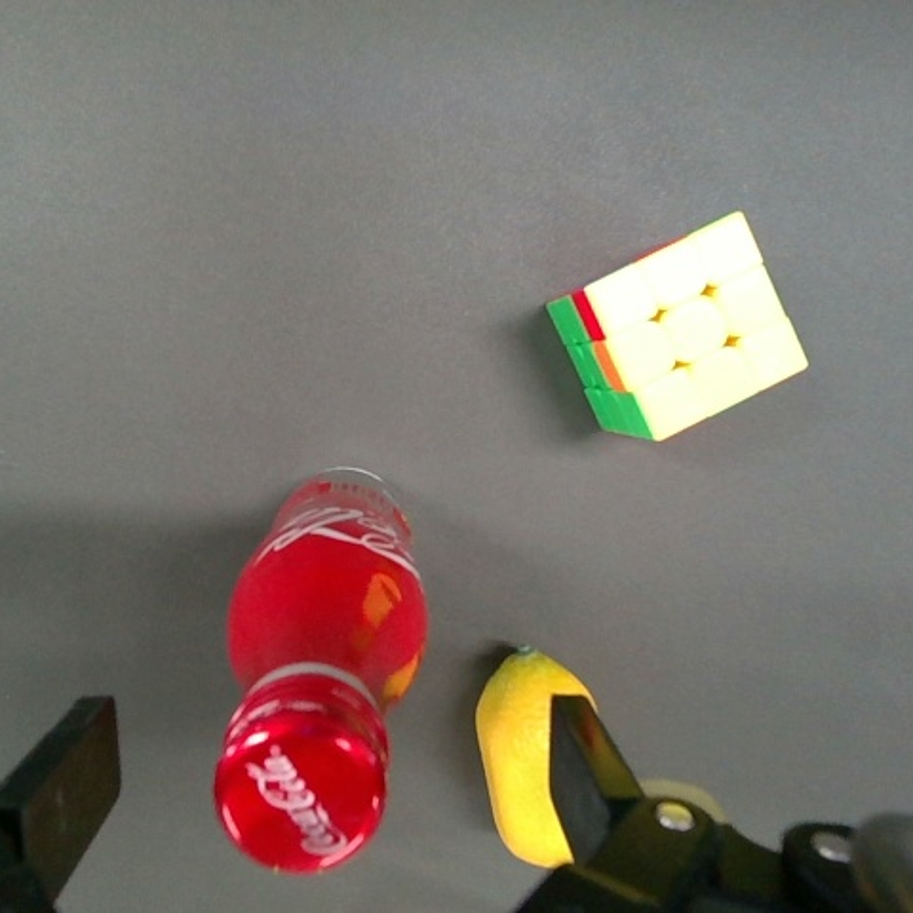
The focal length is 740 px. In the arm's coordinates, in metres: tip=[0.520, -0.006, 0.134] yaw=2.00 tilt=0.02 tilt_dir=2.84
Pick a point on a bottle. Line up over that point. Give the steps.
Bottle: pixel (328, 609)
Where the gripper would land: (326, 709)
Gap right in the image ≈ 0.001 m
Gap up in the image ≈ 0.021 m
Image right, in the arm's axes = (cos(yaw), sin(yaw)) = (cos(2.00), sin(2.00)) = (-0.416, 0.909)
Image up, in the arm's axes = (-sin(yaw), cos(yaw)) = (-0.909, -0.416)
Move = gap right · image right + gap up · image up = 0.001 · (-0.416, 0.909) + 0.021 · (-0.909, -0.416) = (-0.020, -0.008) m
New position = tip + move = (0.520, -0.006) + (-0.020, -0.008) = (0.500, -0.014) m
Distance to move = √((-0.020)² + (-0.008)²) = 0.022 m
Already lined up (within 0.02 m)? 0.022 ≥ 0.02, so no
